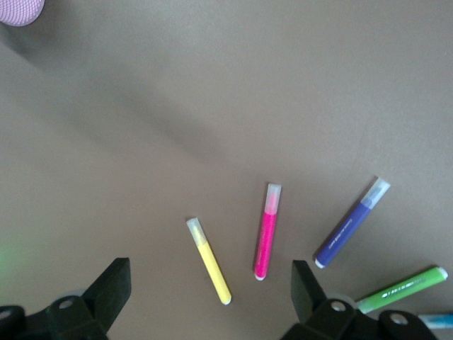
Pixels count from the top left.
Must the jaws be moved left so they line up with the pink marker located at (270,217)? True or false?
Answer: False
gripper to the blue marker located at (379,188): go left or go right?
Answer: Right
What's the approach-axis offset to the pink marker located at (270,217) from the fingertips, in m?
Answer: 0.171 meters
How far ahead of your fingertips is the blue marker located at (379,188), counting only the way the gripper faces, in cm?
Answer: 15.0 centimeters
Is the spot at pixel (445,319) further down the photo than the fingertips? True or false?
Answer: True
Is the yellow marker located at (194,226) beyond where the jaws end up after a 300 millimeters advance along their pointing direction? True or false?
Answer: False
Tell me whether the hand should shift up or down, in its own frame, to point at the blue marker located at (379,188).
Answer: Up
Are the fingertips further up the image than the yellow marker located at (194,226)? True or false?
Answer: False
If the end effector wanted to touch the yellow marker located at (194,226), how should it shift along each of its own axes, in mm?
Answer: Left: 34 millimeters / down: 23 millimeters / forward: 189 millimeters
